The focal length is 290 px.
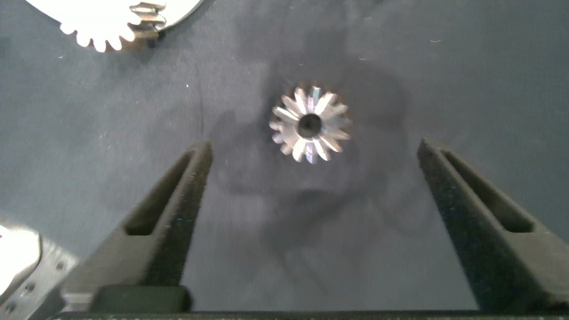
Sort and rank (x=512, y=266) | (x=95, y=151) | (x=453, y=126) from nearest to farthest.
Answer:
(x=512, y=266) < (x=453, y=126) < (x=95, y=151)

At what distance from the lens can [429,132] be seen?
7.12 inches

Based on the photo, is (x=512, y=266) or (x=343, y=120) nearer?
(x=512, y=266)

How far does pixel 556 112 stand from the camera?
0.172 meters

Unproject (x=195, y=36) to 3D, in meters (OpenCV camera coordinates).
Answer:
(-0.054, -0.071, 0.165)

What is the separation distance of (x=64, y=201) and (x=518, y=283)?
272mm

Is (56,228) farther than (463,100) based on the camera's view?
Yes

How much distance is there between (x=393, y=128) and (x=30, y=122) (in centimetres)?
24.0

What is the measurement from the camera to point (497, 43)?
158 millimetres

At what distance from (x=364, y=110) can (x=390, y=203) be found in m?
0.071

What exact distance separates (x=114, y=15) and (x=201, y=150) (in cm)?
7.8

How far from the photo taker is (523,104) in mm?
171

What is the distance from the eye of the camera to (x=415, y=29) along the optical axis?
157 mm

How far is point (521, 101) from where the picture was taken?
0.170 meters

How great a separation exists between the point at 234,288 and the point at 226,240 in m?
0.052

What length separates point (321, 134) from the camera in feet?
0.528

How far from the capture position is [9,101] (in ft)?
0.615

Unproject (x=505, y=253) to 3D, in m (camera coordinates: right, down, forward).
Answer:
(0.056, 0.024, 0.074)

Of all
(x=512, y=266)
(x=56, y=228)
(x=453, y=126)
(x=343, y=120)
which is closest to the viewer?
(x=512, y=266)

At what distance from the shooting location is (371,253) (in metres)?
0.224

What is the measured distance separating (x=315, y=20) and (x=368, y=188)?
11.2 cm

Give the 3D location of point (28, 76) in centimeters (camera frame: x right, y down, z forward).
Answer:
(-16.3, -5.3, 18.0)

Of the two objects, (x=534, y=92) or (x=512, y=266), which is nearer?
(x=512, y=266)
